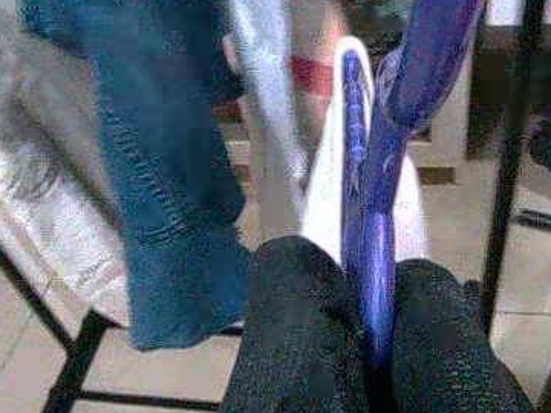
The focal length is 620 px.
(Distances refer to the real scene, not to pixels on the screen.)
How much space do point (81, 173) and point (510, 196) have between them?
45.8 cm

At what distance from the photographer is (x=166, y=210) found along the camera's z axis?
46.8 cm

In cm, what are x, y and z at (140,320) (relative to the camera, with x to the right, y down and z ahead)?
(-10.7, 9.2, 50.4)

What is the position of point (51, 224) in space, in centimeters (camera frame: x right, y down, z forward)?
(-20.9, 1.7, 59.8)

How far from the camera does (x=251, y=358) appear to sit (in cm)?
6.7

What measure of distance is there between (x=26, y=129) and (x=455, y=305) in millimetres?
556

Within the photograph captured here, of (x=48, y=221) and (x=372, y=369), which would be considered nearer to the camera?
(x=372, y=369)

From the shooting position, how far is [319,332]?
0.068 m

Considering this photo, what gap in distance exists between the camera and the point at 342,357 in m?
0.065

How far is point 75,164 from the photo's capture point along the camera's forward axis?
24.38 inches

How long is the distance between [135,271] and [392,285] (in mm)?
431

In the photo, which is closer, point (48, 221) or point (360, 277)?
point (360, 277)

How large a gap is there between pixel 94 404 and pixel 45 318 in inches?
6.78

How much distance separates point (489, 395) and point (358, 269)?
0.024m

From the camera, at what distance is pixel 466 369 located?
0.066m

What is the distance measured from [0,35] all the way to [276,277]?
56.2 centimetres

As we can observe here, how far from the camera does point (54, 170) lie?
588 millimetres

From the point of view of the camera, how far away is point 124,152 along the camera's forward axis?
44.8 cm

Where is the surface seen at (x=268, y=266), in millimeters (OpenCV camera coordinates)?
(-1, 8, 81)

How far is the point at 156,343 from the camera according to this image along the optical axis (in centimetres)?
50.9
